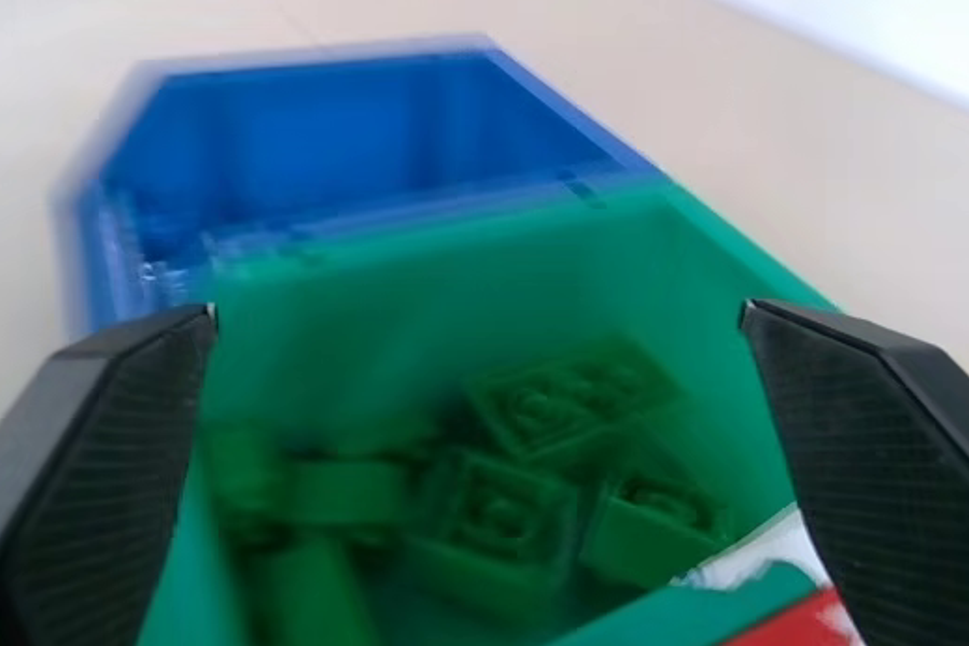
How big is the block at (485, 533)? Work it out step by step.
Real span ≈ 4.0 cm
Opposite edges: (424, 513), (568, 561)
Apparent span = sqrt((568 - 424)^2 + (561 - 513)^2) = 152 px
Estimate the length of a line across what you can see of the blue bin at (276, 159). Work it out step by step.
Real span ≈ 17.6 cm
Opposite edges: (76, 213), (547, 87)
Apparent span = sqrt((547 - 76)^2 + (213 - 87)^2) = 488 px
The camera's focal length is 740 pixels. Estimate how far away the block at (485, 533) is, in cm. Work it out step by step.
Depth = focal length * real span / apparent span = 740 * 4.0 / 152 = 19.5 cm
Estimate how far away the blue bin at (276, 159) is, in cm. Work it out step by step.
Depth = focal length * real span / apparent span = 740 * 17.6 / 488 = 26.7 cm
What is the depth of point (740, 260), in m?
0.210
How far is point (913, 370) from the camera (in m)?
0.072
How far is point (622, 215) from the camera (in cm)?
22.2
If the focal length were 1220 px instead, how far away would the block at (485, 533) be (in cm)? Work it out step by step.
Depth = focal length * real span / apparent span = 1220 * 4.0 / 152 = 32.1 cm
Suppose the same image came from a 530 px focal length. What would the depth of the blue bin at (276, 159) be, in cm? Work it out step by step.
Depth = focal length * real span / apparent span = 530 * 17.6 / 488 = 19.1 cm
